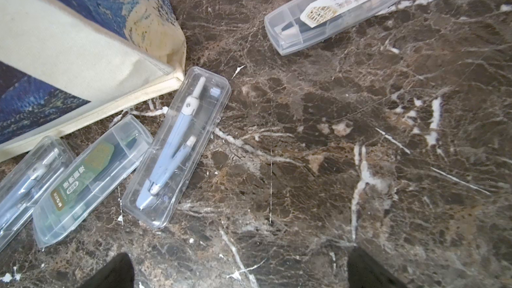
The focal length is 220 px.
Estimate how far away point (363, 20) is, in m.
0.204
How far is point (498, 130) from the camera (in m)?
0.168
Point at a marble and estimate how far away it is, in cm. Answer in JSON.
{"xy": [383, 140], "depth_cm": 18.2}
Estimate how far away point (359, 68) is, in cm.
19.9
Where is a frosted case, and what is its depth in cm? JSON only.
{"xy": [110, 159], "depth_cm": 20.6}
